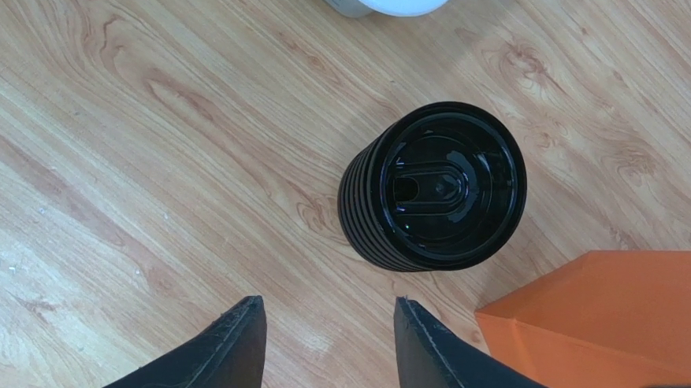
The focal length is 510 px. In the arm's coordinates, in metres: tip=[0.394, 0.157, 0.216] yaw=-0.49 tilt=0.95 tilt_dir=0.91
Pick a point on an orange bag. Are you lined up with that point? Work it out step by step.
Orange bag: pixel (687, 312)
Spot straight below the gripper: (267, 290)
Gap right in the image: about 0.179 m
Gap up in the image: about -0.009 m
Image right, in the arm's axes = (cos(yaw), sin(yaw)) = (cos(-0.49), sin(-0.49)) = (0.882, -0.471)
Image up, in the arm's axes = (-sin(yaw), cos(yaw)) = (0.471, 0.882)
Move = gap right * image right + gap up * image up = 0.179 * (0.882, -0.471) + (-0.009) * (0.471, 0.882) = (0.154, -0.092) m
Goal = tip + move = (0.394, 0.157) + (0.154, -0.092) = (0.548, 0.065) m
Length of the move = sqrt(0.154^2 + (-0.092)^2) = 0.179 m
Lined up (within 0.02 m)? 0.179 >= 0.02, so no
